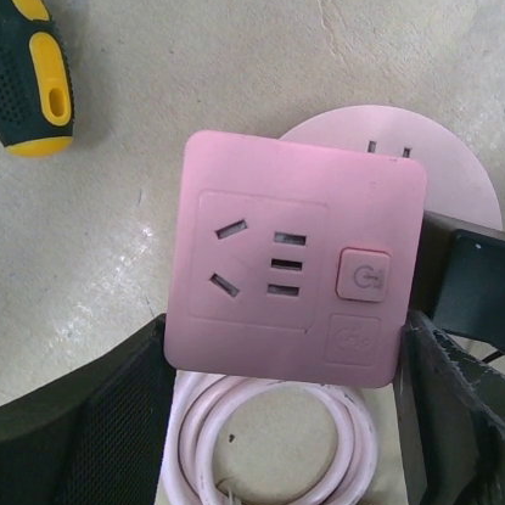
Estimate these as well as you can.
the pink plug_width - 2.3 inches.
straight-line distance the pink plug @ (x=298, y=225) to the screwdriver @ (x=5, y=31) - 4.4 inches.
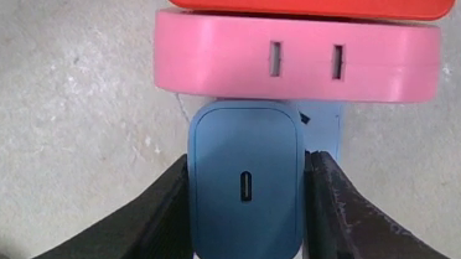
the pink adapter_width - 0.6 inches.
